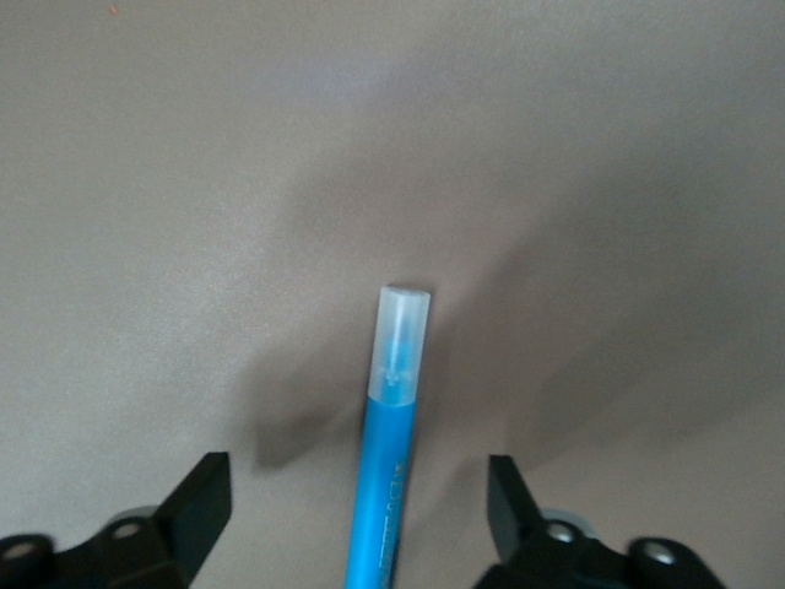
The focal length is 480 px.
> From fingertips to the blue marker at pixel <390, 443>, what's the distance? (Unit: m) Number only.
0.016
